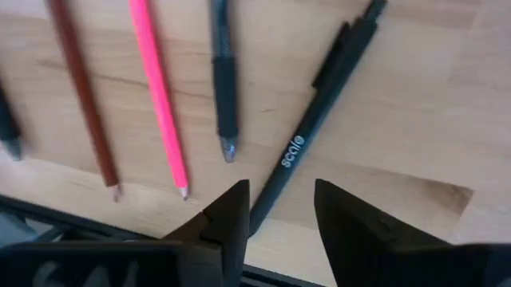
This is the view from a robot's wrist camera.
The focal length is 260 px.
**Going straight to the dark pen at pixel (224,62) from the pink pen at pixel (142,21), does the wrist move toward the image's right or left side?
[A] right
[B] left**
A

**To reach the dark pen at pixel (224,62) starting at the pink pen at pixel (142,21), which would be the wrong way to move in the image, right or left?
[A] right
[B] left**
B

